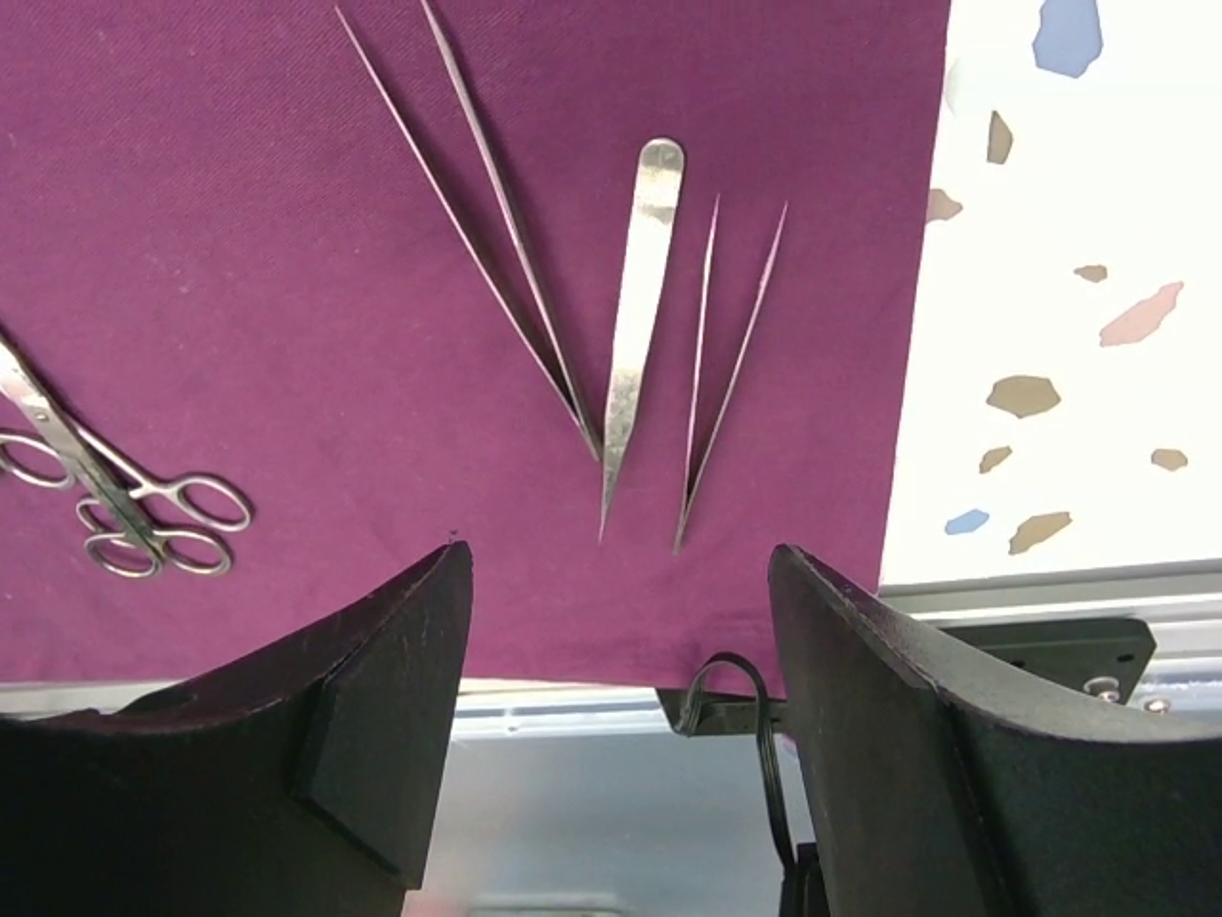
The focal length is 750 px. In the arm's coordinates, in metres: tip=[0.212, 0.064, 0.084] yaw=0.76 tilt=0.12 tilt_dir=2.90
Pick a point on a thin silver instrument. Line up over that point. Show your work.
Thin silver instrument: pixel (659, 167)
Going straight down, the gripper lands at: (639, 343)
Error right in the image ≈ 0.004 m
Error up in the image ≈ 0.047 m
Image right, in the arm's axes = (cos(yaw), sin(yaw)) = (cos(0.76), sin(0.76)) = (0.725, 0.689)
Image up, in the arm's axes = (-sin(yaw), cos(yaw)) = (-0.689, 0.725)
Move = error right × image right + error up × image up = 0.004 × (0.725, 0.689) + 0.047 × (-0.689, 0.725) = (-0.029, 0.037) m
New position = tip + move = (0.212, 0.064) + (-0.029, 0.037) = (0.183, 0.101) m
Distance to move = √((-0.029)² + 0.037²) = 0.047 m
Lined up before the move (within 0.02 m)? 0.047 ≥ 0.02, so no
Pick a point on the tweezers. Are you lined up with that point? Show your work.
Tweezers: pixel (548, 354)
Going straight down, the gripper lands at: (639, 343)
Error right in the image ≈ -0.025 m
Error up in the image ≈ -0.006 m
Image right, in the arm's axes = (cos(yaw), sin(yaw)) = (cos(0.76), sin(0.76)) = (0.725, 0.689)
Image up, in the arm's axes = (-sin(yaw), cos(yaw)) = (-0.689, 0.725)
Move = error right × image right + error up × image up = -0.025 × (0.725, 0.689) + (-0.006) × (-0.689, 0.725) = (-0.014, -0.022) m
New position = tip + move = (0.212, 0.064) + (-0.014, -0.022) = (0.198, 0.042) m
Distance to move = √((-0.014)² + (-0.022)²) = 0.026 m
Lined up (within 0.02 m)? 0.026 ≥ 0.02, so no
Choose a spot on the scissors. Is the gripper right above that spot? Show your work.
Scissors: pixel (128, 543)
Going straight down, the gripper lands at: (639, 343)
Error right in the image ≈ -0.198 m
Error up in the image ≈ -0.105 m
Image right, in the arm's axes = (cos(yaw), sin(yaw)) = (cos(0.76), sin(0.76)) = (0.725, 0.689)
Image up, in the arm's axes = (-sin(yaw), cos(yaw)) = (-0.689, 0.725)
Move = error right × image right + error up × image up = -0.198 × (0.725, 0.689) + (-0.105) × (-0.689, 0.725) = (-0.071, -0.213) m
New position = tip + move = (0.212, 0.064) + (-0.071, -0.213) = (0.141, -0.149) m
Distance to move = √((-0.071)² + (-0.213)²) = 0.225 m
Lined up (within 0.02 m)? 0.225 ≥ 0.02, so no
